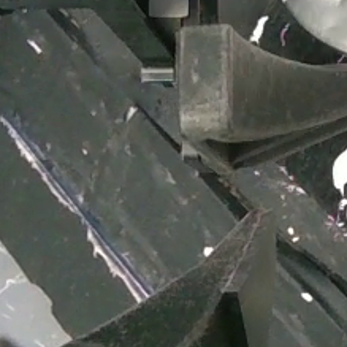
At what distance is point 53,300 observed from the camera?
379mm

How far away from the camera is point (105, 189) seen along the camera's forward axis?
352 mm

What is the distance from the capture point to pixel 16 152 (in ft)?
1.284

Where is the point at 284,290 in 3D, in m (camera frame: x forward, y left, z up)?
(0.287, -0.047, -0.049)

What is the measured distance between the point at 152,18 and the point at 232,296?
4.09 inches

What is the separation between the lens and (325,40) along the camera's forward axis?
0.188m

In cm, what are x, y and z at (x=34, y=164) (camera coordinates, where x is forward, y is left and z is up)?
(38.3, 6.9, 0.5)

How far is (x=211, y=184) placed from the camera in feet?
1.016

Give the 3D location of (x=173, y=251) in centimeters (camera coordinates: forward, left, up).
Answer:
(32.6, -0.2, -3.5)

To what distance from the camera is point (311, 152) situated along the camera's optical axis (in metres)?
0.268

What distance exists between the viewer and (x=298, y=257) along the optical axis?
0.931 ft

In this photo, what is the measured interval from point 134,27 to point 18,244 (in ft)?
0.783

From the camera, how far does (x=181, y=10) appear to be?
18.0 centimetres

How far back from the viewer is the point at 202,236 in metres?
0.314

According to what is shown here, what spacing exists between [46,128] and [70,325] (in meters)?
0.101

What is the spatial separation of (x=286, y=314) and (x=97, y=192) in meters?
0.119
